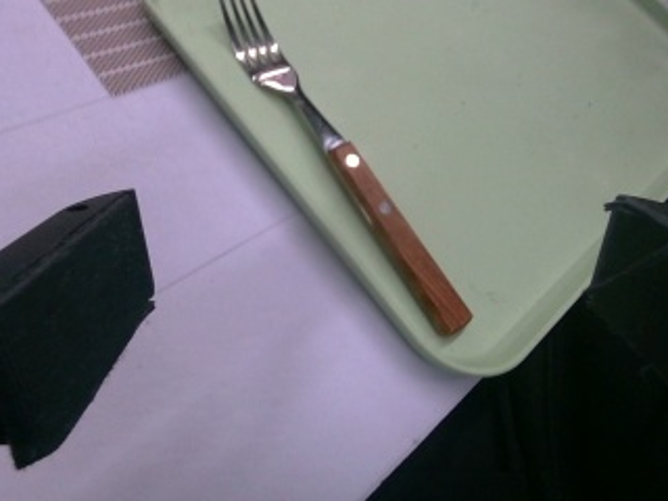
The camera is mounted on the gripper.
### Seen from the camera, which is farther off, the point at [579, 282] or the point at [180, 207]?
The point at [579, 282]

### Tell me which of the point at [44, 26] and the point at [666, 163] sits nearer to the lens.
The point at [44, 26]

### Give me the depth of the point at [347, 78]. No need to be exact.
~25 cm

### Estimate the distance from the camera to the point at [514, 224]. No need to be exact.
~23 cm

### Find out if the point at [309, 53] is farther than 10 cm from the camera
Yes

